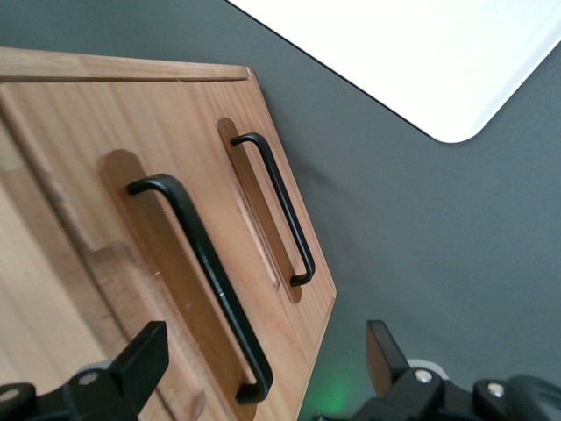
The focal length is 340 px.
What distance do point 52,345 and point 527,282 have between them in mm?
490

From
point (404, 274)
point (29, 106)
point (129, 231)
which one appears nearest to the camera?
point (29, 106)

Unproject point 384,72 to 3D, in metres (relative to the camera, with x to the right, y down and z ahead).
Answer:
(0.114, -0.158, 0.384)

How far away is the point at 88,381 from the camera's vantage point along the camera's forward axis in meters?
0.098

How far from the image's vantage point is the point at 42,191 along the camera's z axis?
0.162m

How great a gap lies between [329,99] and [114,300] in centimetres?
33.6

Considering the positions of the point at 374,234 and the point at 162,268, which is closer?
the point at 162,268

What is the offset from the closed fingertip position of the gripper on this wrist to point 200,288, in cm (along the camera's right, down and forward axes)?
(-4.8, 0.1, 7.7)

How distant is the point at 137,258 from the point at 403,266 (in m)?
0.370

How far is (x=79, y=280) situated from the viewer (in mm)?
167

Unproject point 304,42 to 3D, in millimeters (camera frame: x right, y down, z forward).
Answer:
(24, -200, 400)

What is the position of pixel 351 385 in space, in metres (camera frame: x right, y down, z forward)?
(0.114, 0.299, 0.575)

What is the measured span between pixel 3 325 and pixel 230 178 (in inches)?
7.62

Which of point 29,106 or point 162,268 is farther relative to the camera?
point 162,268

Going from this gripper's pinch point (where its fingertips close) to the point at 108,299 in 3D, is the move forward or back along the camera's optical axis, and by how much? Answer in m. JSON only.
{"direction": "forward", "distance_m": 0.022}

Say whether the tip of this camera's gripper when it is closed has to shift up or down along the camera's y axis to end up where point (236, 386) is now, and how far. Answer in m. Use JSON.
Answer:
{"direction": "down", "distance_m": 0.071}

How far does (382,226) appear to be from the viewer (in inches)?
17.90

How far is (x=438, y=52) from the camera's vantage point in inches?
14.16

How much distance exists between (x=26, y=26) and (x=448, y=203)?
2.228 ft

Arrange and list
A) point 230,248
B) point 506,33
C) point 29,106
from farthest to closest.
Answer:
point 506,33 → point 230,248 → point 29,106

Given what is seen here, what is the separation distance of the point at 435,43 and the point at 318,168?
0.194 m

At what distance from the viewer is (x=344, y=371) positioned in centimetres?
56.9

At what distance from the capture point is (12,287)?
0.562 feet

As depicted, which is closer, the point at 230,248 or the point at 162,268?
the point at 162,268

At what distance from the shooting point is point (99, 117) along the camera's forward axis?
0.198 m

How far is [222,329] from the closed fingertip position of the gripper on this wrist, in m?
0.096

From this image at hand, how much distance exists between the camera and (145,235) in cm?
20.4
